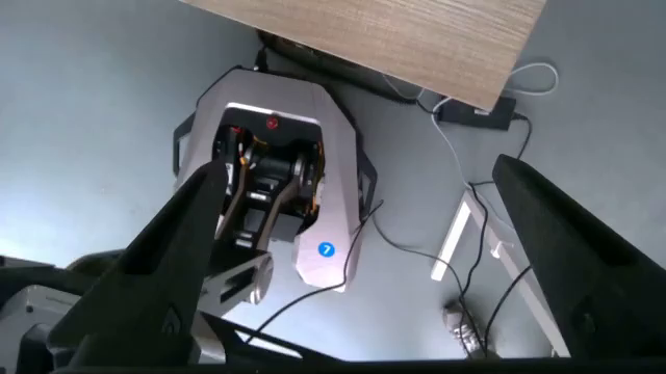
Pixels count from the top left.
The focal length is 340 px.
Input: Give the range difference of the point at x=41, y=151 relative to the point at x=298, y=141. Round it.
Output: 0.33 metres
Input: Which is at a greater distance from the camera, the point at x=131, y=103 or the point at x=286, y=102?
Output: the point at x=131, y=103
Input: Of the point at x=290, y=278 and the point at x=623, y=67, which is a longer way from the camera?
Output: the point at x=290, y=278
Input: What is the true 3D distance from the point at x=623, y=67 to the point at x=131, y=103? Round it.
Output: 1.55 metres
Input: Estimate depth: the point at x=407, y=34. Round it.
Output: 0.33 metres
